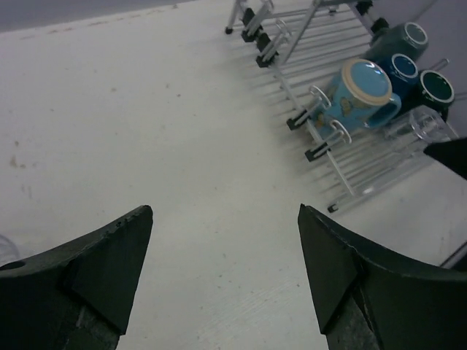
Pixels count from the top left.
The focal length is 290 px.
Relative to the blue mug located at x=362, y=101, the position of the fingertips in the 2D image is lower.
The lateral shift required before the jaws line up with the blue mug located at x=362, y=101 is 18.2 centimeters to the right.
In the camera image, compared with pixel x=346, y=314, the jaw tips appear higher.
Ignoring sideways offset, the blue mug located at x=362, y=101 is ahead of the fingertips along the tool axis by 25.8 centimeters.
